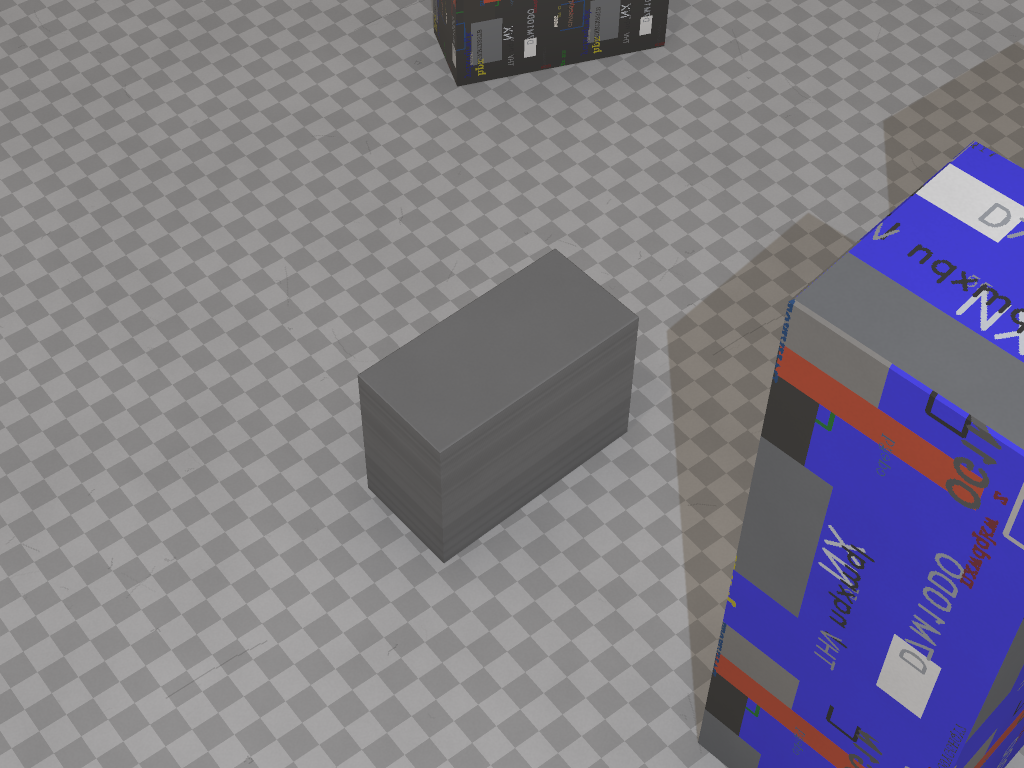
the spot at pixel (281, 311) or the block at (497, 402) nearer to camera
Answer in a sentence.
In the comparison between the spot at pixel (281, 311) and the block at (497, 402), the closer to the camera is the block at (497, 402).
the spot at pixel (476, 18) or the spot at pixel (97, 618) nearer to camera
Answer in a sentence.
In the comparison between the spot at pixel (476, 18) and the spot at pixel (97, 618), the closer to the camera is the spot at pixel (97, 618).
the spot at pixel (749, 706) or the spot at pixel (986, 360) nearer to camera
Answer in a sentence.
In the comparison between the spot at pixel (749, 706) and the spot at pixel (986, 360), the closer to the camera is the spot at pixel (986, 360).
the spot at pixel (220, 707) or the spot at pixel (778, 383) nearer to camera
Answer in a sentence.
In the comparison between the spot at pixel (220, 707) and the spot at pixel (778, 383), the closer to the camera is the spot at pixel (778, 383).
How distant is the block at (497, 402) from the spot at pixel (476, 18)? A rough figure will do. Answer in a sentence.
Between the spot at pixel (476, 18) and the block at (497, 402), the distance is 221 millimetres.
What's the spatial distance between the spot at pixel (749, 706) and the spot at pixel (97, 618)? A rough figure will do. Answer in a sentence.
The straight-line distance between the spot at pixel (749, 706) and the spot at pixel (97, 618) is 212 millimetres.
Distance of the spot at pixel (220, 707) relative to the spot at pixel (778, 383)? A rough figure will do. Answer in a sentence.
Measured in 3D, the distance from the spot at pixel (778, 383) to the spot at pixel (220, 707) is 233 millimetres.
